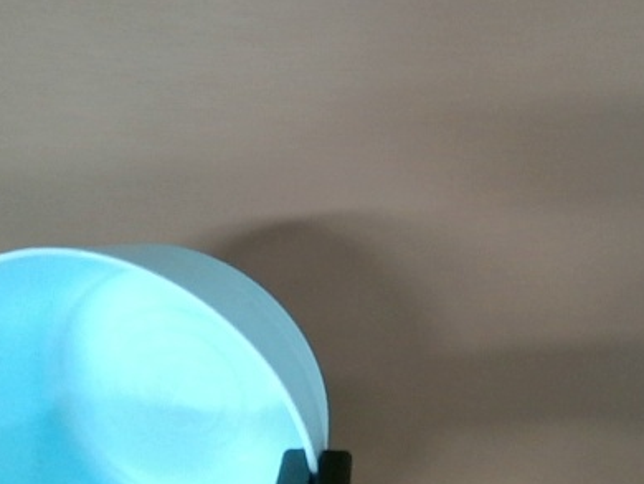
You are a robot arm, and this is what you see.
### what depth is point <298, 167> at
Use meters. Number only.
0.218

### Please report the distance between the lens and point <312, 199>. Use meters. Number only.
0.219

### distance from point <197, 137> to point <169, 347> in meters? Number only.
0.072

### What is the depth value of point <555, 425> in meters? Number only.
0.217

